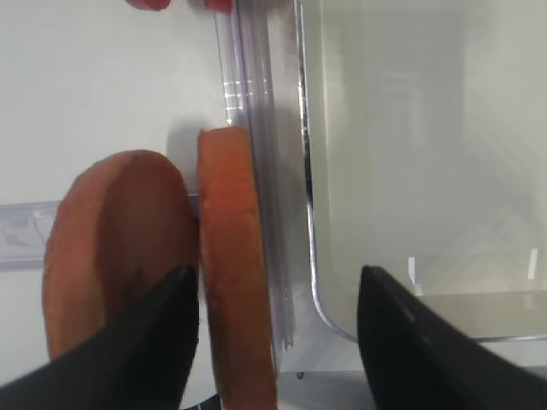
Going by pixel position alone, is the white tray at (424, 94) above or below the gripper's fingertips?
above
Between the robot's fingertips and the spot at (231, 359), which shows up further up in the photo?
the robot's fingertips
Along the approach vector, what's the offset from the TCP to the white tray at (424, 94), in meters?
roughly 0.081 m
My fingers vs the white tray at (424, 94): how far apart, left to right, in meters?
right: 0.065 m
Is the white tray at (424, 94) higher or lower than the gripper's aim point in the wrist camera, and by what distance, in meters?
up: 0.041 m
